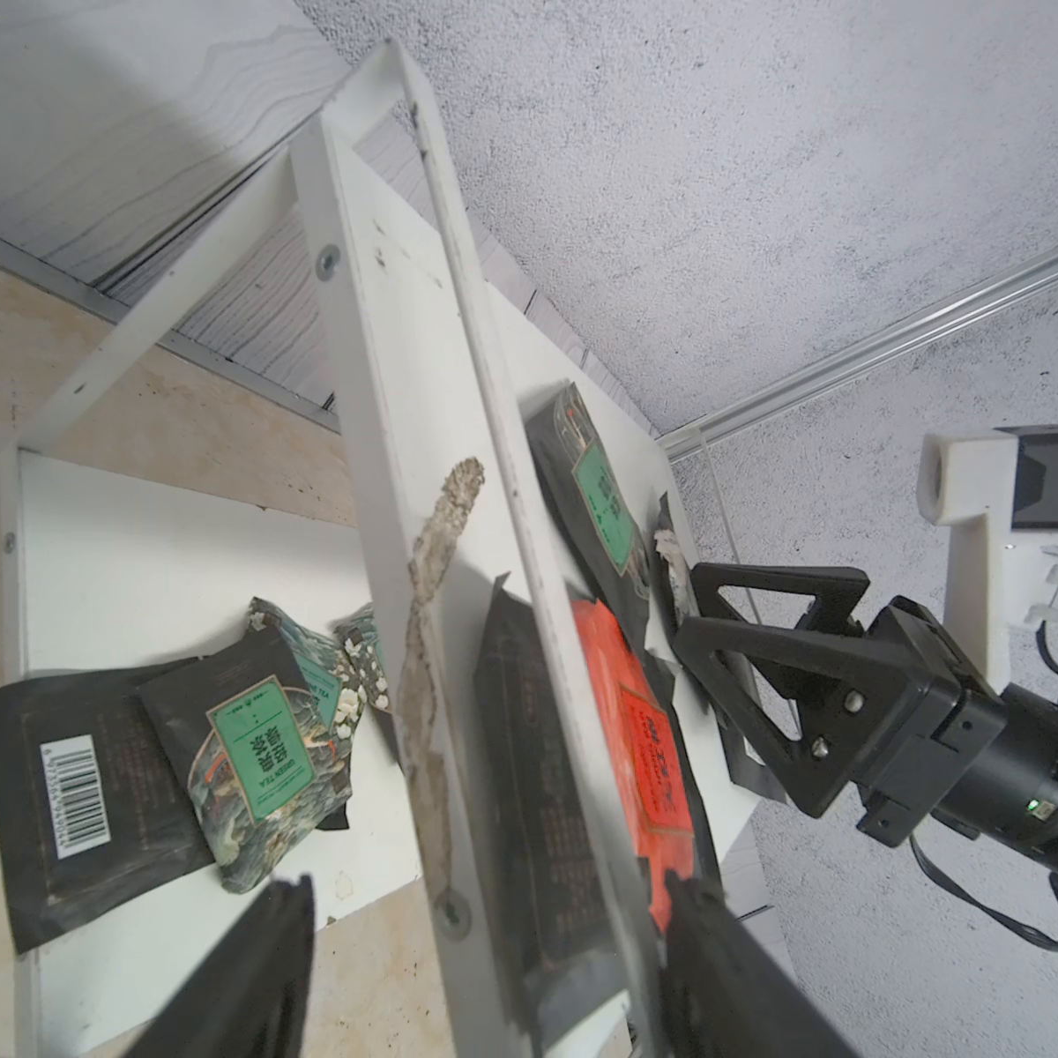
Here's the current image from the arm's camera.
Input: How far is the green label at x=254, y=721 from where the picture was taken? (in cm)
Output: 25.5 centimetres
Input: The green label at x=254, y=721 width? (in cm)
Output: 3.2 centimetres
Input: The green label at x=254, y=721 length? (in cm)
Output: 4.8 centimetres
